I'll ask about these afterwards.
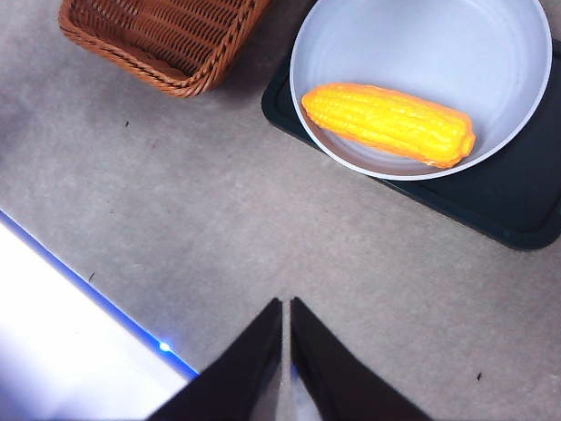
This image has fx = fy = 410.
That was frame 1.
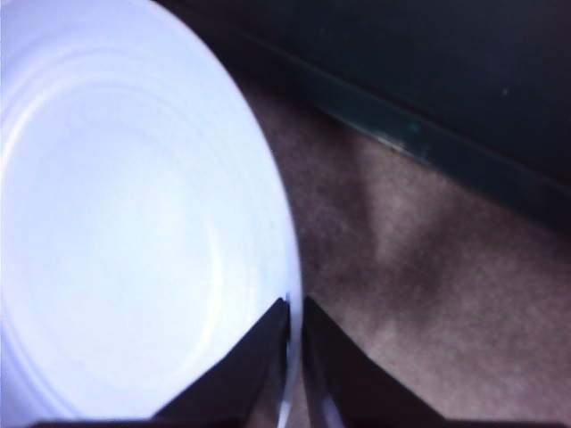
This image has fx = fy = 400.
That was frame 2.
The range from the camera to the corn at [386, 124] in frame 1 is 30.5 centimetres.
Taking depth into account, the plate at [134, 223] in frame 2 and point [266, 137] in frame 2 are 6.4 centimetres apart.
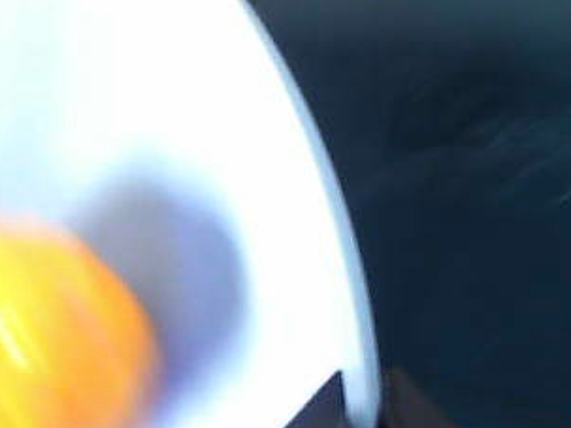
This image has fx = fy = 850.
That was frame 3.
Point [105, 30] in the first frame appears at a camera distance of 41.8 centimetres.
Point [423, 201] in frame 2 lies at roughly 11.6 centimetres from the camera.
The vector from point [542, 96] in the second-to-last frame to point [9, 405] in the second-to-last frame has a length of 23.5 centimetres.
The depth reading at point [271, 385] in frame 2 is 8.7 centimetres.
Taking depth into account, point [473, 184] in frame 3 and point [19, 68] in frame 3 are 13.1 centimetres apart.
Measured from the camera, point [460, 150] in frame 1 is 29.2 centimetres away.
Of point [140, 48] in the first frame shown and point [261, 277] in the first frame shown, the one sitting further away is point [140, 48] in the first frame shown.
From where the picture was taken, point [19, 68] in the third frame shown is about 16.5 centimetres away.
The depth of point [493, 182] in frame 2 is 10.4 centimetres.
